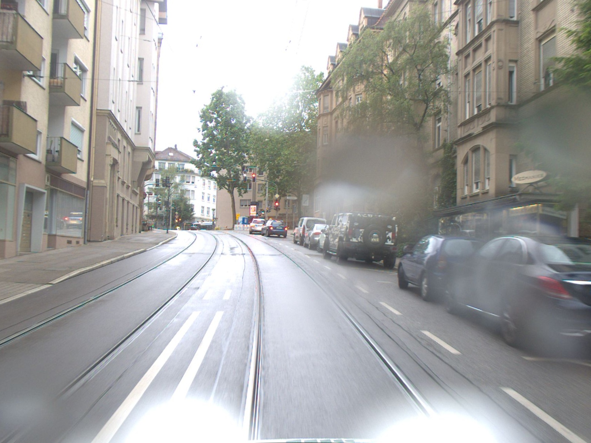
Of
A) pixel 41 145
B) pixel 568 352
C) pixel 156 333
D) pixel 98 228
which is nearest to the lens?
pixel 568 352

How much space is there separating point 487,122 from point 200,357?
21764 millimetres

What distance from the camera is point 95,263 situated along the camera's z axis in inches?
712

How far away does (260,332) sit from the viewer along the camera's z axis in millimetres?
8115

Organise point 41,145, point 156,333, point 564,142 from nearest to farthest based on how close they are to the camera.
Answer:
1. point 156,333
2. point 564,142
3. point 41,145

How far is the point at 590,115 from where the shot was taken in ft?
48.2

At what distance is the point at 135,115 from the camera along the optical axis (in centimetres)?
4146

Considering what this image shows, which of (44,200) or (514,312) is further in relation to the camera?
(44,200)

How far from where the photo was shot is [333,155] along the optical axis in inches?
2515

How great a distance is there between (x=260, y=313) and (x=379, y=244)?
12163 mm

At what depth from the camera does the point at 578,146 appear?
15.8 metres

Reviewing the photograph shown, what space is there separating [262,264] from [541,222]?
9422mm

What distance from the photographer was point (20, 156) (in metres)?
19.4

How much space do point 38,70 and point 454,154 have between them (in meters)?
21.0

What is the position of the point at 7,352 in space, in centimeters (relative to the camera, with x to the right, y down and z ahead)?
(-336, 145, 700)

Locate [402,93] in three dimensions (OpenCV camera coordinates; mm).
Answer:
(5630, -6398, 31226)

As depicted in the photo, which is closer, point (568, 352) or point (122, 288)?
point (568, 352)

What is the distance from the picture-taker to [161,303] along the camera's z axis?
1093 centimetres

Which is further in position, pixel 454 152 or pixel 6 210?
pixel 454 152

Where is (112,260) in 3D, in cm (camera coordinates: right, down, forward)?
(-595, 122, 1951)

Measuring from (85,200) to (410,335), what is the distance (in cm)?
2250

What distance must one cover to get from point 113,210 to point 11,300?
22609mm

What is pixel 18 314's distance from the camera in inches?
393
